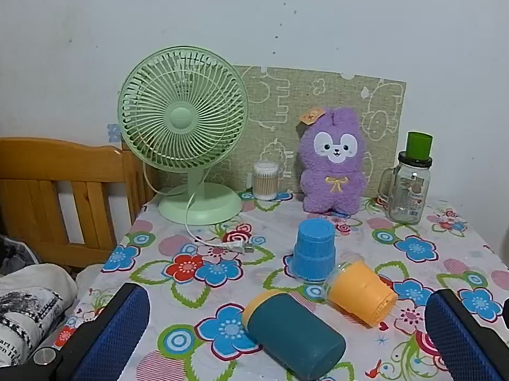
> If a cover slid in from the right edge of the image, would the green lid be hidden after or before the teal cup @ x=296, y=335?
before
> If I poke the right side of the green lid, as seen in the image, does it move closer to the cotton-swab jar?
yes
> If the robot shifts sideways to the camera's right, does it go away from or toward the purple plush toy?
toward
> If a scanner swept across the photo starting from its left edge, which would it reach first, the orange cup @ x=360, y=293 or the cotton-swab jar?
the cotton-swab jar
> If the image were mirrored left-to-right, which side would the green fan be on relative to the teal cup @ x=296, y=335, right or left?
right
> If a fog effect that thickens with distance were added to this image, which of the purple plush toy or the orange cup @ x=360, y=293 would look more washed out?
the purple plush toy
